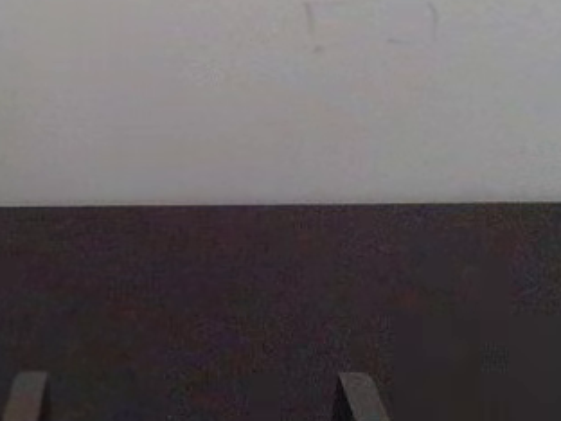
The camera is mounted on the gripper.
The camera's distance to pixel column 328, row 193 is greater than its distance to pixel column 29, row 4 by 7.9 centimeters.
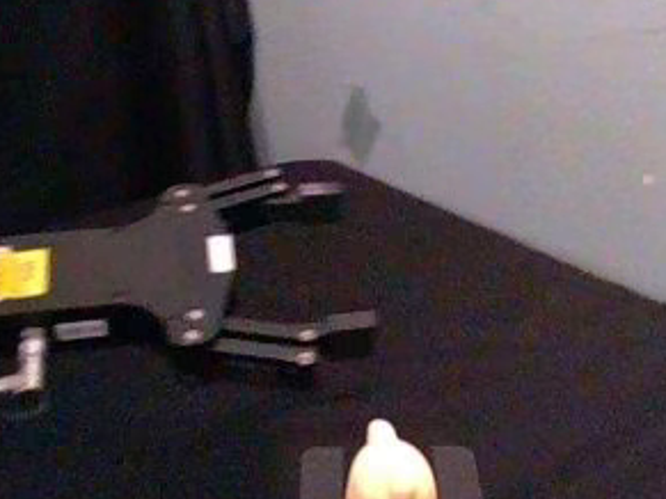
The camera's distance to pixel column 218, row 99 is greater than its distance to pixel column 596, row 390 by 49.6 centimeters.
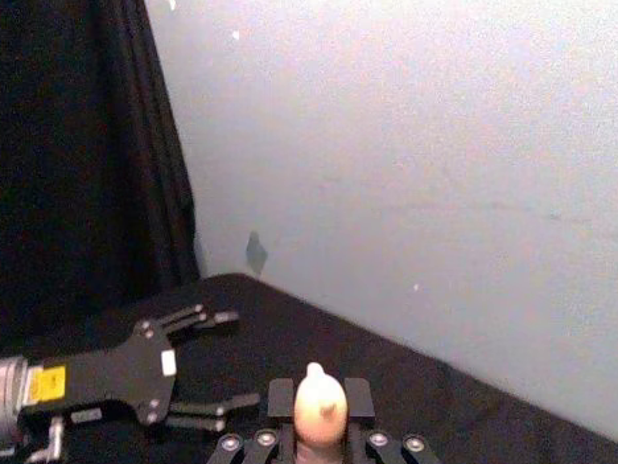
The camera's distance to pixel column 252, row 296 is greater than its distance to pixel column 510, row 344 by 29.5 centimeters.
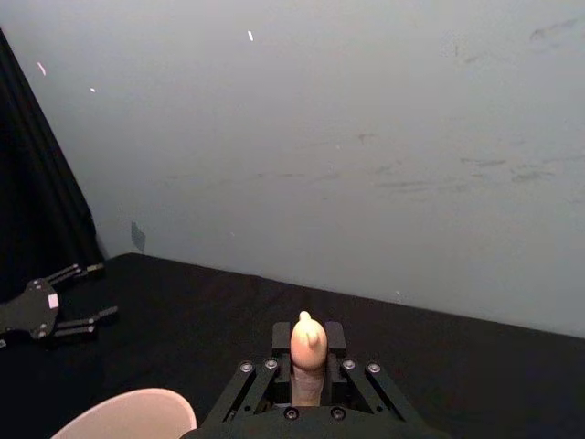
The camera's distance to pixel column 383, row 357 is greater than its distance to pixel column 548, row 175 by 6.1 centimeters.
